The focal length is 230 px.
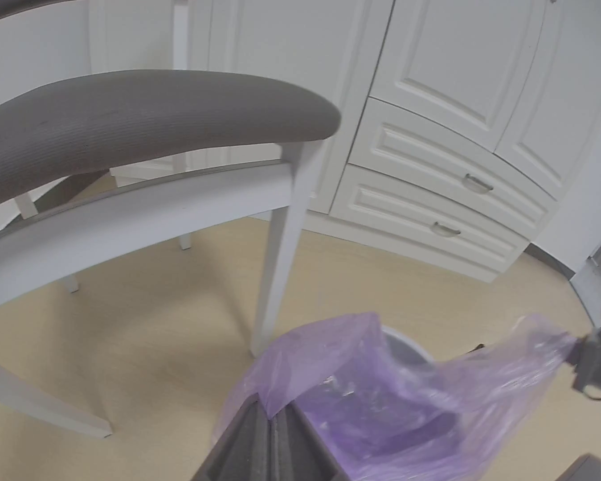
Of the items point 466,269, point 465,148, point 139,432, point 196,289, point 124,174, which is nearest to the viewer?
point 139,432

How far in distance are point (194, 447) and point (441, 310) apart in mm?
750

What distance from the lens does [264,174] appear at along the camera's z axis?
17.8 centimetres

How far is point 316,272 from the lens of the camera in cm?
65.8

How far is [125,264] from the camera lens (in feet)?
1.684

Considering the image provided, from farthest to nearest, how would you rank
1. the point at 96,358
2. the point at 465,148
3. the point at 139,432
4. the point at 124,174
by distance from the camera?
the point at 124,174 → the point at 465,148 → the point at 96,358 → the point at 139,432

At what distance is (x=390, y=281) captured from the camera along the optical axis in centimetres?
70.5

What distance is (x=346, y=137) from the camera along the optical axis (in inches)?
23.69

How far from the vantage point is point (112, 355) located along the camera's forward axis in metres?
0.329

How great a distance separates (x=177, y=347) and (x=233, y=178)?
1.305 feet

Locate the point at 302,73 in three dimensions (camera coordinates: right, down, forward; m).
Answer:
(0.016, -0.407, 0.510)

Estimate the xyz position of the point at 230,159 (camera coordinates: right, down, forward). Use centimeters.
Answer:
(-20.3, -24.7, 66.2)

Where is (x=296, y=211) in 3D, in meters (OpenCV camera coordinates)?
(-0.003, -0.028, 0.226)

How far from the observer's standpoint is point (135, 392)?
0.294 meters

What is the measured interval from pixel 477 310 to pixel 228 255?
0.876 meters

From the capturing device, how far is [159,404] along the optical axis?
29.3 centimetres

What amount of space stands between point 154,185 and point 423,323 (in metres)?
0.705

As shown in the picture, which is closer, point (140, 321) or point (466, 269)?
point (140, 321)

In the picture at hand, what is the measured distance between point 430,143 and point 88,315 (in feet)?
3.134

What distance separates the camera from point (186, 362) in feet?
1.219

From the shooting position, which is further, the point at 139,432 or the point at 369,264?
the point at 369,264

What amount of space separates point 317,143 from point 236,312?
419 mm

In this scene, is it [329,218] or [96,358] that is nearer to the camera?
[96,358]
